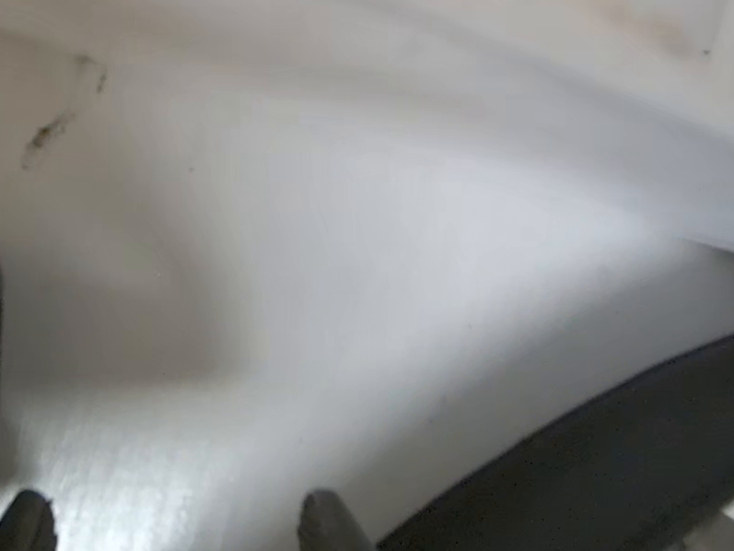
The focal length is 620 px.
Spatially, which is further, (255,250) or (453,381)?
(453,381)

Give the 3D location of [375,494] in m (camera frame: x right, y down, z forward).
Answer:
(-0.001, 0.042, 0.145)

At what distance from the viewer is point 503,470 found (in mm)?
156

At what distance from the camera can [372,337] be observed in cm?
13.5

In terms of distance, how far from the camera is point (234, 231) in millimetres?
111

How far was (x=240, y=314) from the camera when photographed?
0.116 meters

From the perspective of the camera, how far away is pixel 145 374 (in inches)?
4.24

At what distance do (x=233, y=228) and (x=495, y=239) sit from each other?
0.201ft

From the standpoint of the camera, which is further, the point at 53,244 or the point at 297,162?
the point at 297,162

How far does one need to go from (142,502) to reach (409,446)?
5.9 cm

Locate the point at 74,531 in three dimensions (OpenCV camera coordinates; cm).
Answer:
(-5.2, 4.3, 10.7)

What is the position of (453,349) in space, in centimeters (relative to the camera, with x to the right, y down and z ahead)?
(1.6, 1.4, 14.8)

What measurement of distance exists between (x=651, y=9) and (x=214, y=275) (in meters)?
0.114

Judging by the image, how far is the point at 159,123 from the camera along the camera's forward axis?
3.87 inches

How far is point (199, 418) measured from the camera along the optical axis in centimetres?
11.6

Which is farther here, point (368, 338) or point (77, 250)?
point (368, 338)

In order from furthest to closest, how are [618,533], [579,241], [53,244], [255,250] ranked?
[579,241], [618,533], [255,250], [53,244]

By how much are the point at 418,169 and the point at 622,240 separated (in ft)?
0.203

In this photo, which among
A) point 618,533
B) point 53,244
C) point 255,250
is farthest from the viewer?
point 618,533

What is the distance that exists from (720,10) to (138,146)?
14.2cm

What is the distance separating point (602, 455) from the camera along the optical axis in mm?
156

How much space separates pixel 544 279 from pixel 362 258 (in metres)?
0.049

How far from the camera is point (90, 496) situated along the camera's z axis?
0.351ft
